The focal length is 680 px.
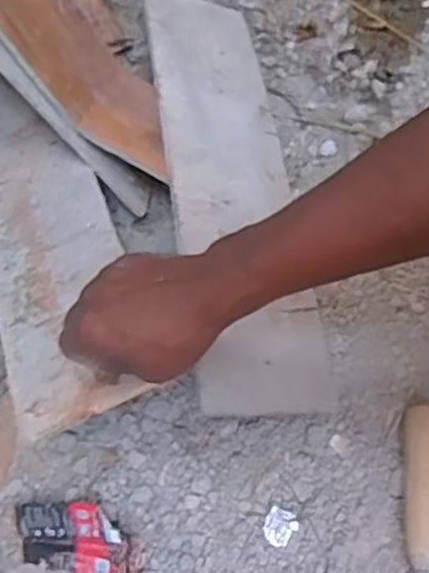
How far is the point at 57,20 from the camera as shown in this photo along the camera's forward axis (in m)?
0.65

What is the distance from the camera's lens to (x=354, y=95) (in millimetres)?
771

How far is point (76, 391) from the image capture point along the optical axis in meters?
0.52

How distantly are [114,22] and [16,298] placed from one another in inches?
15.14

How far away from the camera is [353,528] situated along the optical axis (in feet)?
1.83

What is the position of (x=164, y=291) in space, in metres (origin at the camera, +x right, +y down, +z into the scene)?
(-0.031, 0.004, 0.427)

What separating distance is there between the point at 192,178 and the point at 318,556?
1.177 feet

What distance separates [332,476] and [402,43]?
0.50m

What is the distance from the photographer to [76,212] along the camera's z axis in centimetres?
62.4

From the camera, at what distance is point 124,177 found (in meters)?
0.68

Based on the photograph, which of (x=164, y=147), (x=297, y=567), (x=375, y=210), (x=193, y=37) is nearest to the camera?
(x=375, y=210)

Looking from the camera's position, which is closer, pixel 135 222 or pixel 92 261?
pixel 92 261

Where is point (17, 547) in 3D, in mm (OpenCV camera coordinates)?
(-169, 223, 575)

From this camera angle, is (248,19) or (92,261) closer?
(92,261)

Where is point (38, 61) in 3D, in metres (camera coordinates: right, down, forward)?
(-0.149, -0.191, 0.616)

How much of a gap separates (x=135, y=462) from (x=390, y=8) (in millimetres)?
590

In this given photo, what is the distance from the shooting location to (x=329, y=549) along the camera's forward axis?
55.3 cm

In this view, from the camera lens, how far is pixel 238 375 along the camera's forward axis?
557 mm

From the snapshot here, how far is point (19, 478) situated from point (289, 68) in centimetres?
53.2

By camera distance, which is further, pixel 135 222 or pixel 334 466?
pixel 135 222

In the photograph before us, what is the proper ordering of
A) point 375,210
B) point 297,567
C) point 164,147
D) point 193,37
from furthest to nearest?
point 193,37 → point 164,147 → point 297,567 → point 375,210

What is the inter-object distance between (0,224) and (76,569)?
0.32 metres

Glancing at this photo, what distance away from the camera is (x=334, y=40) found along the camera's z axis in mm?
812
